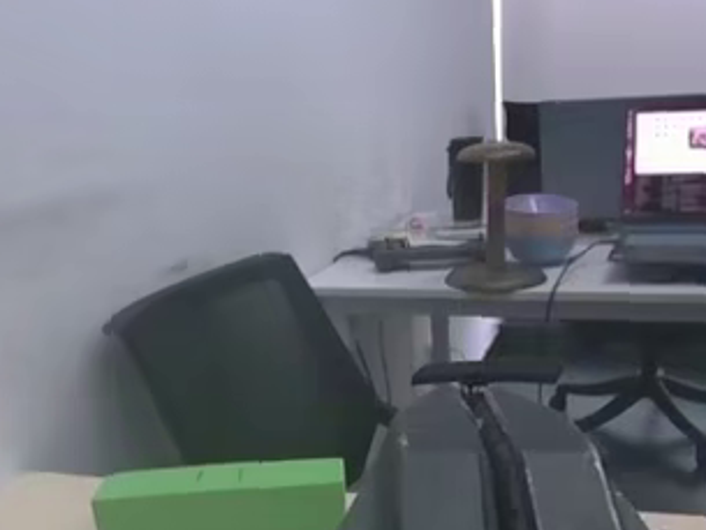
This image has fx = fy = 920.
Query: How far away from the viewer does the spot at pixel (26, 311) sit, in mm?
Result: About 897 mm.
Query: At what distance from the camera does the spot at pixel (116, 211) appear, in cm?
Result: About 101.7 cm.
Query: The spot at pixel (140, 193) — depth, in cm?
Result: About 105.6 cm.
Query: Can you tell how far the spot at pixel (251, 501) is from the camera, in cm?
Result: About 69.6 cm.
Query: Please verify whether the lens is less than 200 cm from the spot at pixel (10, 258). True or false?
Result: True.
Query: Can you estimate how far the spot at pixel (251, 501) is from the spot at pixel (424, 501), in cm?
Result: About 65.3 cm.
